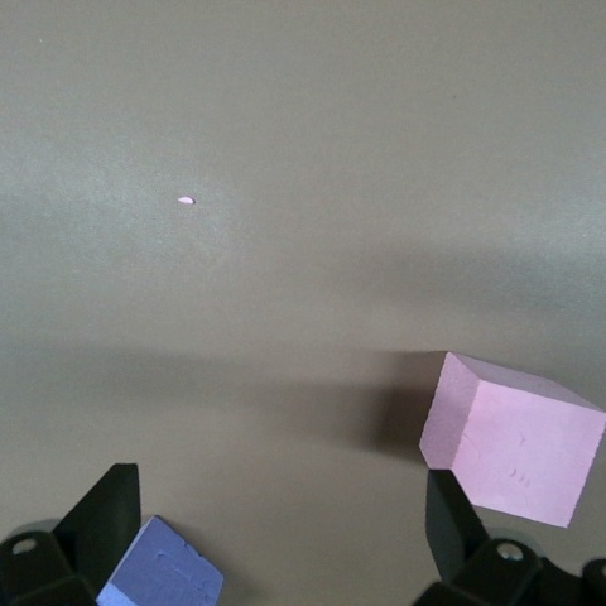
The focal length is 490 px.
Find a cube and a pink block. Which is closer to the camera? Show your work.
Cube: at (160, 571), depth ≈ 26.4 cm
Pink block: at (514, 434), depth ≈ 22.6 cm
Depths: 22.6 < 26.4
Closer: pink block
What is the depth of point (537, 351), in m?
0.281
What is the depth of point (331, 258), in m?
0.274
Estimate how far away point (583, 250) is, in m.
0.273
